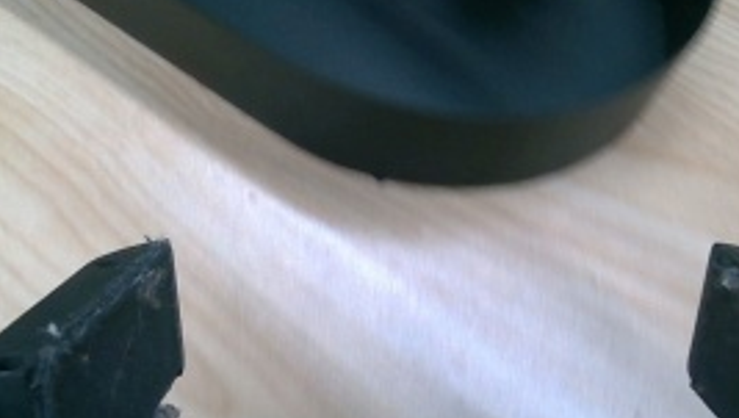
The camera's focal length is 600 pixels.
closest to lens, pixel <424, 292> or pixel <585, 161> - Pixel <424, 292>.
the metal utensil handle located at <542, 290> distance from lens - Metal utensil handle not visible.
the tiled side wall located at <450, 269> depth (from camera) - Not in this picture.
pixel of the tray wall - <463, 131>
